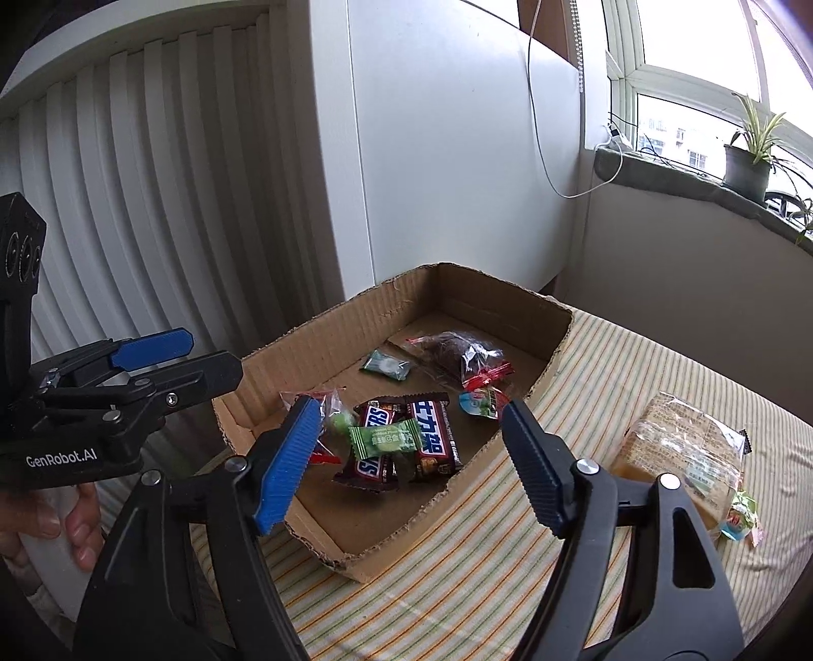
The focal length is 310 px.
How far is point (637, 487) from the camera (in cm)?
6.0
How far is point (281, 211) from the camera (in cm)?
30.0
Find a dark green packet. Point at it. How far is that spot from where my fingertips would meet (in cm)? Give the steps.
Where the fingertips would meet: at (410, 407), depth ~ 12.9 cm
Dark green packet: at (384, 364), depth ~ 28.1 cm
Ahead = object depth - fingertip depth = 28.1 - 12.9 = 15.2 cm
Right of the fingertips ~ -2.2 cm
Down from the fingertips ~ 0.2 cm
Total distance = sqrt(ahead**2 + right**2 + down**2) = sqrt(15.2**2 + (-2.2)**2 + 0.2**2) = 15.4 cm
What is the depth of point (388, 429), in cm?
19.7
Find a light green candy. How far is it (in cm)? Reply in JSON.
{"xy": [388, 440], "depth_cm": 19.0}
